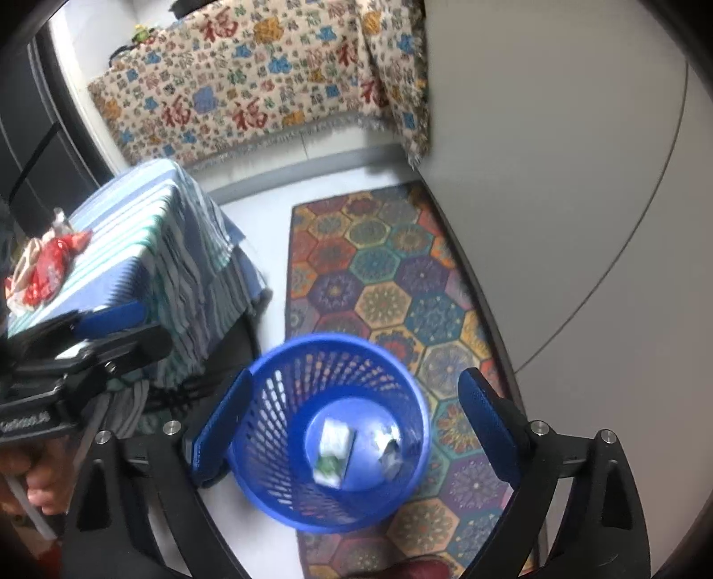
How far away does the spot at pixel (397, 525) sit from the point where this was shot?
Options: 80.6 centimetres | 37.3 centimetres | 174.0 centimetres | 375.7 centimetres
37.3 centimetres
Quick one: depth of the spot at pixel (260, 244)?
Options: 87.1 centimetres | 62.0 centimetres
87.1 centimetres
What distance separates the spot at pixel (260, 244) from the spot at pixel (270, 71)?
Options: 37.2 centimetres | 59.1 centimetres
59.1 centimetres
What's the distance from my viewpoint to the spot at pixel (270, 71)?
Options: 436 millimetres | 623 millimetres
623 millimetres
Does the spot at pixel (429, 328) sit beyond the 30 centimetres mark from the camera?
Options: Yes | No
Yes
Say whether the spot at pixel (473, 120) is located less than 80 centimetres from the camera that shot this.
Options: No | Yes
Yes
